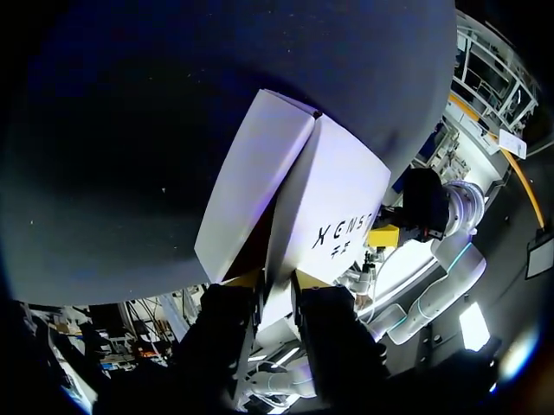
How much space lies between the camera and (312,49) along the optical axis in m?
0.075

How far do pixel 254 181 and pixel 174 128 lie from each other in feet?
0.158

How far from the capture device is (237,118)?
88mm

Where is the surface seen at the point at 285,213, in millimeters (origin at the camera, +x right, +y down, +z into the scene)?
(3, 5, 90)

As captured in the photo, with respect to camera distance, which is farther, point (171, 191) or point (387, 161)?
point (387, 161)

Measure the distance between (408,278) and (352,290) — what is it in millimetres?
3715

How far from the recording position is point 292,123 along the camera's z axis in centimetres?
7.4

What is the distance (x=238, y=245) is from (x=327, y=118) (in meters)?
0.084

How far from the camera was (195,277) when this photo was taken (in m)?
0.199

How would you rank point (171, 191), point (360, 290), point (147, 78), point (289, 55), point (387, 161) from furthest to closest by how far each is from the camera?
1. point (360, 290)
2. point (387, 161)
3. point (171, 191)
4. point (289, 55)
5. point (147, 78)

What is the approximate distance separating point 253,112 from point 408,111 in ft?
0.887

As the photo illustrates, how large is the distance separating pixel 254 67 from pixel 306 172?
0.190 ft

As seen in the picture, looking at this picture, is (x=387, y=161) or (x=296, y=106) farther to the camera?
(x=387, y=161)

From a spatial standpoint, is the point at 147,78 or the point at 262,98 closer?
the point at 147,78

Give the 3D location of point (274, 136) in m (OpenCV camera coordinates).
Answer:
(-0.002, -0.031, 0.080)

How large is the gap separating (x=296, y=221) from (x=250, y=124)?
0.180 ft

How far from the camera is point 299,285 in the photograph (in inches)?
3.47

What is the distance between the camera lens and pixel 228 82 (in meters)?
0.070

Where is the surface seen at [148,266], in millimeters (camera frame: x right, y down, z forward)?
(-118, 58, 127)

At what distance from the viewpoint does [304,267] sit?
0.120 meters

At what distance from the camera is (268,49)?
6.5 cm

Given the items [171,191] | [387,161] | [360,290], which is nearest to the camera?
[171,191]

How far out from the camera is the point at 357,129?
16.4cm
